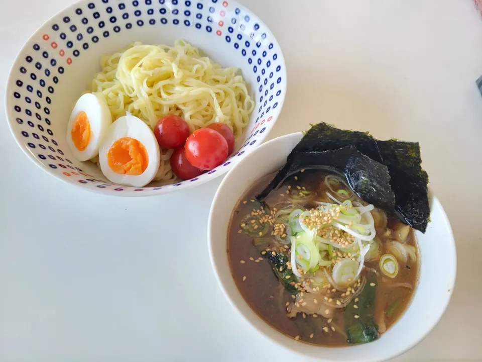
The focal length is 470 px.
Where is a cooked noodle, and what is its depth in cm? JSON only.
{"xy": [172, 89], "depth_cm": 38.3}
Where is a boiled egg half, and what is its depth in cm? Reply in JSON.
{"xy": [129, 153], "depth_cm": 34.3}
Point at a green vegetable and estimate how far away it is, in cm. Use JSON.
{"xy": [364, 314], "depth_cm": 28.7}
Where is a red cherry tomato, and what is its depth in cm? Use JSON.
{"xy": [206, 149], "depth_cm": 32.7}
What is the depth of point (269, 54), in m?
0.357
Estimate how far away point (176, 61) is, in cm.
38.3
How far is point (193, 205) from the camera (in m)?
0.340
